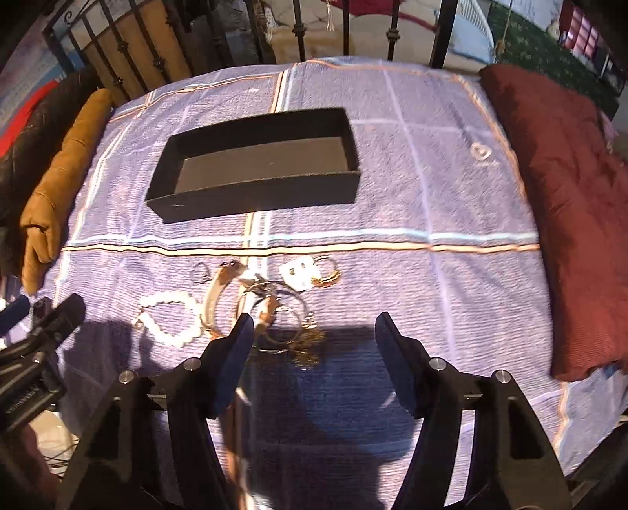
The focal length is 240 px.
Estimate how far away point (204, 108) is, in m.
0.29
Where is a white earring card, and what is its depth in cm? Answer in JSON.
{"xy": [300, 273], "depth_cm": 18.6}
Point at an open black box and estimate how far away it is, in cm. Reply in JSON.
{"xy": [259, 165], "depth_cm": 23.8}
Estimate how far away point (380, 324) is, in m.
0.11
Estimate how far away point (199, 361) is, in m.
0.08
